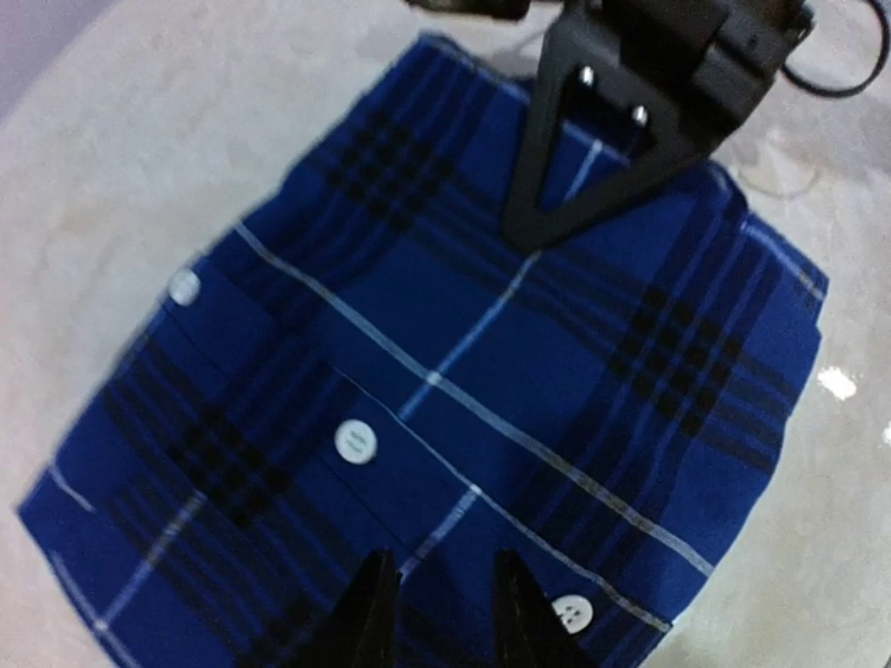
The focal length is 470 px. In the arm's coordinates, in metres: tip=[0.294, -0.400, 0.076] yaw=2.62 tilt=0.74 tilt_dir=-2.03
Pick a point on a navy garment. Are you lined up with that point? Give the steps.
Navy garment: pixel (577, 404)
Spot straight below the gripper: (451, 544)
Offset right in the picture: about 0.039 m
Offset up in the picture: about 0.042 m
Picture right, in the arm's axes = (cos(yaw), sin(yaw)) = (cos(2.62), sin(2.62)) = (-0.867, 0.498)
Picture up, in the arm's axes = (-sin(yaw), cos(yaw)) = (-0.498, -0.867)
Move = offset right * picture right + offset up * picture up = 0.039 * (-0.867, 0.498) + 0.042 * (-0.498, -0.867) = (-0.055, -0.017) m
Goal = tip + move = (0.294, -0.400) + (-0.055, -0.017) = (0.239, -0.417) m
Distance to move = sqrt((-0.055)^2 + (-0.017)^2) = 0.058 m
Lined up (within 0.02 m)? 0.058 >= 0.02, so no
